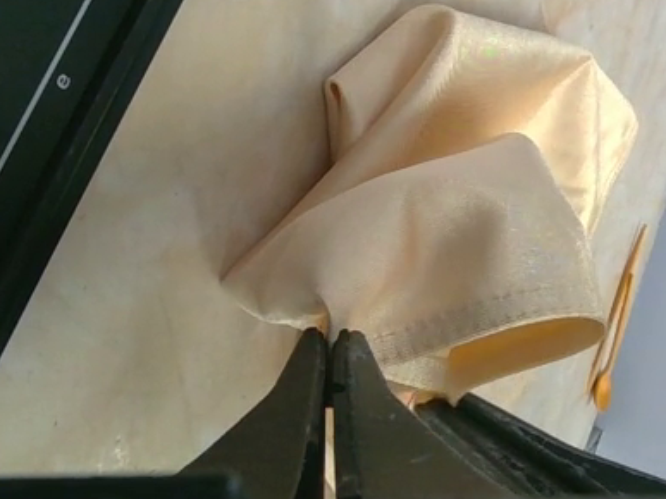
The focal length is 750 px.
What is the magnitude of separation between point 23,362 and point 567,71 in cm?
23.9

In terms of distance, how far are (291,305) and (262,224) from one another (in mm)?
47

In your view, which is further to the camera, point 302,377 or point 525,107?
point 525,107

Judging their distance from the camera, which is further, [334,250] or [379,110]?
[379,110]

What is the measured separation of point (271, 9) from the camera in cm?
18.1

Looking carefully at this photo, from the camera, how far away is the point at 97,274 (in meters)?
0.162

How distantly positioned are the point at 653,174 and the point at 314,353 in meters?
0.647

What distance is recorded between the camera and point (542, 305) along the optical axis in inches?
6.38

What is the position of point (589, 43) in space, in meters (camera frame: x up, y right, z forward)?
(0.112, 0.139, 0.402)

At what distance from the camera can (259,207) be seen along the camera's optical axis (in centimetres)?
20.3

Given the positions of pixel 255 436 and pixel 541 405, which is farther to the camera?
pixel 541 405

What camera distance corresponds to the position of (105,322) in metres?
0.169

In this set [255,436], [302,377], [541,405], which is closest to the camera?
[255,436]

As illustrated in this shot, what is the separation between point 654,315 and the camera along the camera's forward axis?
89.9 cm

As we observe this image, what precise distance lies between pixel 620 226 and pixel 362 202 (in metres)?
0.529

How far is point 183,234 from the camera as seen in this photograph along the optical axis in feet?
0.594

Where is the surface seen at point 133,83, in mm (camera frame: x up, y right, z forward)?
(28, -33, 124)

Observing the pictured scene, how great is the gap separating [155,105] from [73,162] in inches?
1.75

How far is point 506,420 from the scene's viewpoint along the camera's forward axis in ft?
0.693

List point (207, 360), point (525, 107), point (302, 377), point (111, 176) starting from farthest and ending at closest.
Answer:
1. point (525, 107)
2. point (207, 360)
3. point (111, 176)
4. point (302, 377)

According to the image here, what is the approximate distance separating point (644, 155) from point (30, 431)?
59.0cm

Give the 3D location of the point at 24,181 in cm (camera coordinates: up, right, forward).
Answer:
(1.1, -4.8, 11.5)

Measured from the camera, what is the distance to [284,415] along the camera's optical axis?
0.324ft
